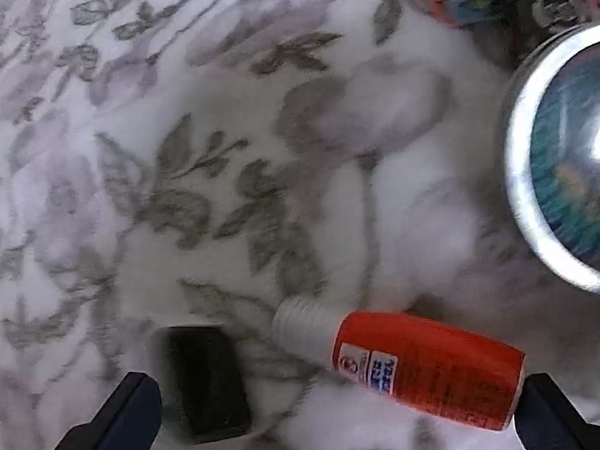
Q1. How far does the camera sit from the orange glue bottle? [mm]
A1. 109

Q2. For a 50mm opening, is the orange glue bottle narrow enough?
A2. yep

